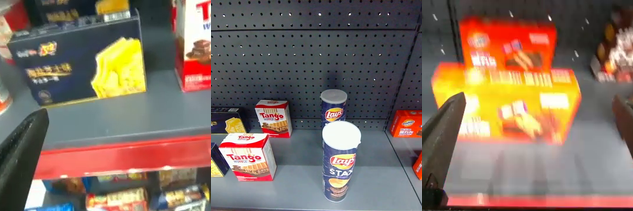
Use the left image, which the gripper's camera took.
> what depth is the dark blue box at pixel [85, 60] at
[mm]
~294 mm
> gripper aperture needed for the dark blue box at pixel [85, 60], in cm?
~10.7 cm
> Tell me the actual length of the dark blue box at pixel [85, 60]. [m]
~0.156 m
